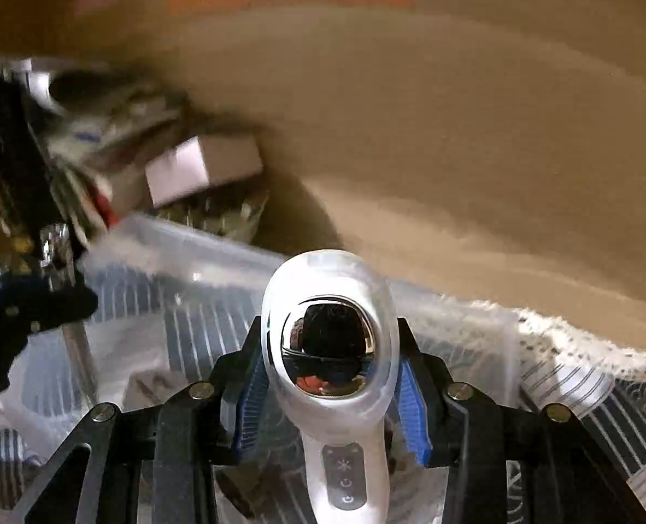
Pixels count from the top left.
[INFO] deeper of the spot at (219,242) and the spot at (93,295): The spot at (219,242)
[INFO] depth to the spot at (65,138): 0.201 meters
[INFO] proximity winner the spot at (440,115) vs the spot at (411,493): The spot at (411,493)
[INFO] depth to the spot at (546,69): 0.137 meters
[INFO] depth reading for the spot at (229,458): 0.065 meters
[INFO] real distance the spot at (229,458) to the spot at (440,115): 0.208 meters
